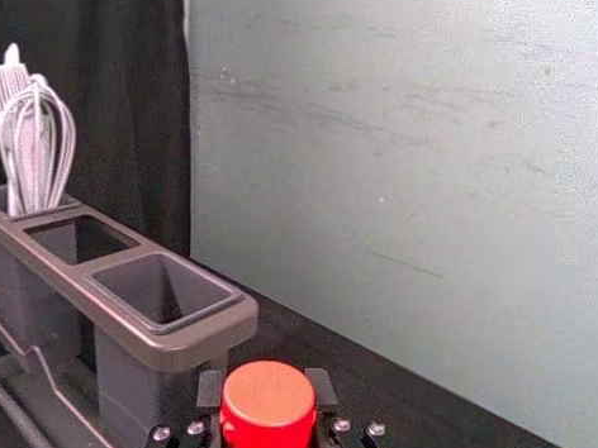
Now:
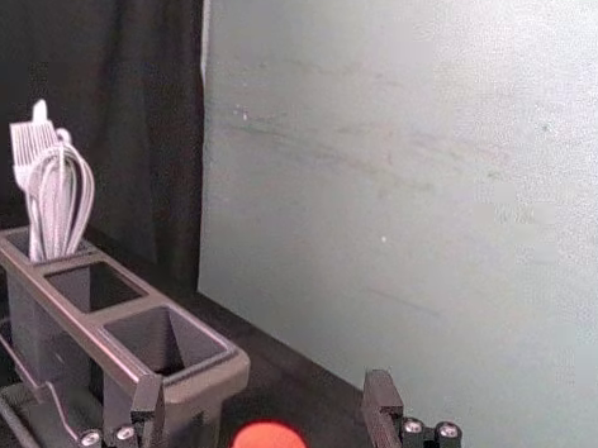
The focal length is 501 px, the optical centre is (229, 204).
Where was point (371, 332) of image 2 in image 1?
[370, 295]
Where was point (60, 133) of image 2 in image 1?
[34, 78]
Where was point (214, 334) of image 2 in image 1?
[216, 280]
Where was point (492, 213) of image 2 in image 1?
[493, 164]
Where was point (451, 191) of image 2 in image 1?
[450, 145]
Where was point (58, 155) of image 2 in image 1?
[34, 98]
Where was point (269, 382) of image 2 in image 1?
[271, 344]
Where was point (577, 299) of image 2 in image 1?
[582, 248]
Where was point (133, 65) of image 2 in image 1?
[113, 30]
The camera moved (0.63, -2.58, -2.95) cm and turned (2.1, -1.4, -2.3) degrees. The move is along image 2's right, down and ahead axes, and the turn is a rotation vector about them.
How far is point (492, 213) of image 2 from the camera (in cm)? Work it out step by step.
Match in image 1: (493, 164)
Lens distortion: small
Without the rotation = (493, 164) rotated by (-2.1, 1.4, 2.3) degrees = (509, 193)
Shift in y = 193 − 213 = -20 px
Pixels from centre = 193 − 204 = -11 px
Depth = (focal length × move down − pixels from centre × move ahead) / shift = (501 × (-2.58) − (-11) × (-2.95)) / (-20) = (-1292.58 − 32.45) / (-20) = -1325.03 / (-20) = 66.3 cm
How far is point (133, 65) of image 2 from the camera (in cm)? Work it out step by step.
Match in image 1: (113, 30)
Lens distortion: small
Without the rotation = (113, 30) rotated by (-2.1, 1.4, 2.3) degrees = (134, 47)
Shift in y = 47 − 65 = -18 px
Pixels from centre = 47 − 204 = -157 px
Depth = (focal length × move down − pixels from centre × move ahead) / shift = (501 × (-2.58) − (-157) × (-2.95)) / (-18) = (-1292.58 − 463.15) / (-18) = -1755.73 / (-18) = 97.5 cm
